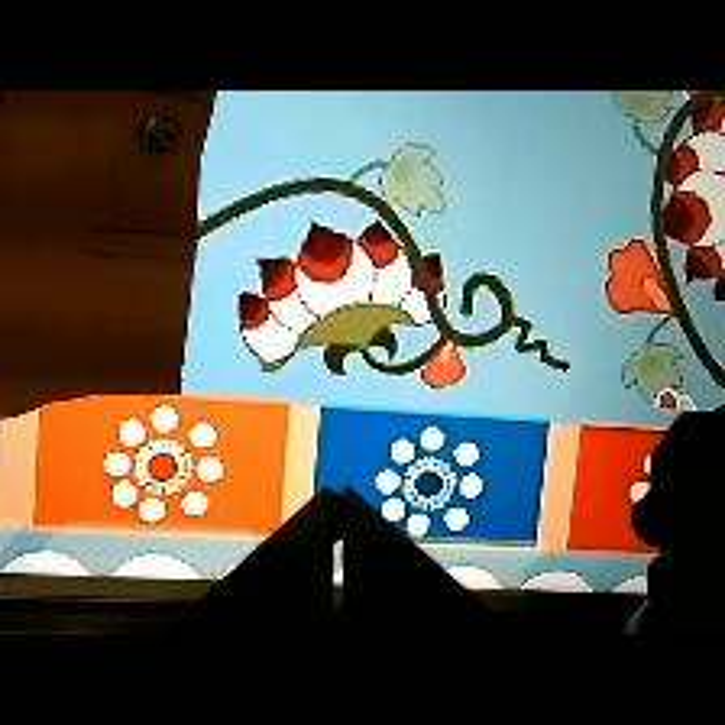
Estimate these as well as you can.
Query: Depth estimate for the spot at pixel (639, 584), please.
(A) 45.4 centimeters
(B) 98.4 centimeters
Result: A
Query: the camera and the spot at pixel (156, 322) less than 21 centimeters apart?
(A) No
(B) Yes
Result: A
Query: Say how far the spot at pixel (276, 351) is from the spot at pixel (367, 296).
(A) 5.8 centimeters
(B) 1.7 centimeters
(C) 3.1 centimeters
Result: A
Query: Estimate the camera's range to the spot at pixel (173, 195).
(A) 26.7 centimeters
(B) 38.2 centimeters
Result: B
Query: how far away is the spot at pixel (367, 296) from the camera in this shot
(A) 70.1 centimeters
(B) 40.8 centimeters
Result: B
Query: What distance separates the spot at pixel (639, 584) from the spot at pixel (173, 195)?
(A) 16.2 centimeters
(B) 7.4 centimeters
(C) 35.5 centimeters
Result: C
Query: Let me know whether the spot at pixel (464, 147) is farther from the camera than 23 centimeters.
(A) No
(B) Yes
Result: B
